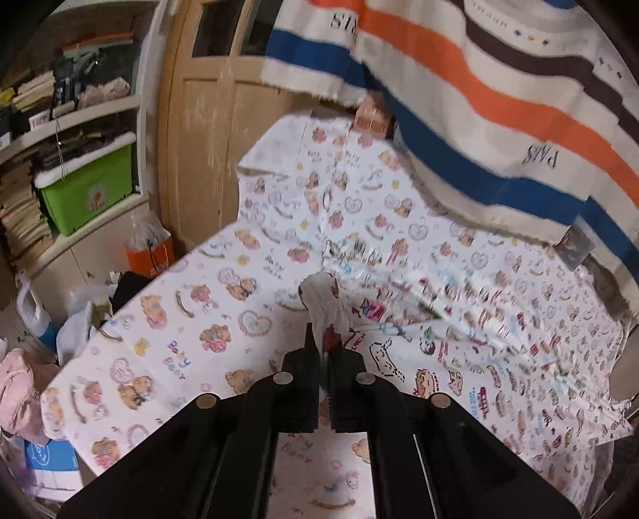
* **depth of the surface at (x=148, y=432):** 13.0 cm
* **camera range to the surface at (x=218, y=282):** 26.9 cm
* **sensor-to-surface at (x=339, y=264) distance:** 35.1 cm
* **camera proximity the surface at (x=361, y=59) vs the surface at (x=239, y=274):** the surface at (x=239, y=274)
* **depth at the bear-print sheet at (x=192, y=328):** 21.7 cm
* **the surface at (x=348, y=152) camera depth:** 42.7 cm
